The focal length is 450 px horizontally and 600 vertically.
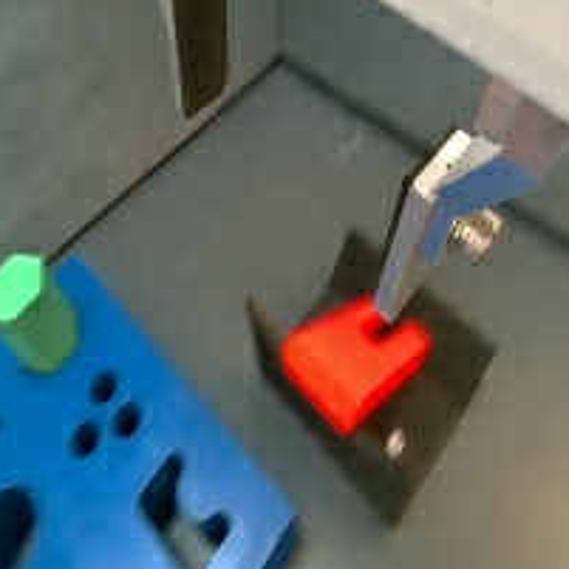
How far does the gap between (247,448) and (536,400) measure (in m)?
0.199

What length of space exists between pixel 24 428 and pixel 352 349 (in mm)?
212

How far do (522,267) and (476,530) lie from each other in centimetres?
16.3

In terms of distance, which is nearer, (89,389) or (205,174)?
(89,389)

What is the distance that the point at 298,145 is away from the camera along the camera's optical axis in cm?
44.7

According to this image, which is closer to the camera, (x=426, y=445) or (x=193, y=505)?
(x=193, y=505)

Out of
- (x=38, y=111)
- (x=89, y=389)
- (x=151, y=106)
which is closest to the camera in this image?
(x=89, y=389)

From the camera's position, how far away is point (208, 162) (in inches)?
17.63

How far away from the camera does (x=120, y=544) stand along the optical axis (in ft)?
0.789

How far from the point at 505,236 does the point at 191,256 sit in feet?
0.876

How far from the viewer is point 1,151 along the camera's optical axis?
37.6 centimetres

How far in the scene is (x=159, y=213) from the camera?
42.2 centimetres

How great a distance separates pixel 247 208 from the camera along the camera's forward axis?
1.362 ft

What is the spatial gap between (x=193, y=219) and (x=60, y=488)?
214 mm

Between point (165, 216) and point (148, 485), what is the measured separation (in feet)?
0.710

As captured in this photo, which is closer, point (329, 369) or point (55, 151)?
point (329, 369)

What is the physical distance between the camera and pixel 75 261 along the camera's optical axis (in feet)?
1.102

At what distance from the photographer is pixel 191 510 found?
9.69 inches

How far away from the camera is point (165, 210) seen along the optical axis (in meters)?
0.423

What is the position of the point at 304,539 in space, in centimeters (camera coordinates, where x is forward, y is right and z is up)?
(28.3, 1.2, -12.0)

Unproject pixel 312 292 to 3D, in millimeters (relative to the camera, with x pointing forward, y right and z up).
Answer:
(366, 23, -5)

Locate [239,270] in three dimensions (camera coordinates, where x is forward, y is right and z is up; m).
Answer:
(0.383, -0.040, 0.009)

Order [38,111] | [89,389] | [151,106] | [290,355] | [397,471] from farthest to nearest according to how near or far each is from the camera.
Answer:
[151,106] → [38,111] → [89,389] → [290,355] → [397,471]
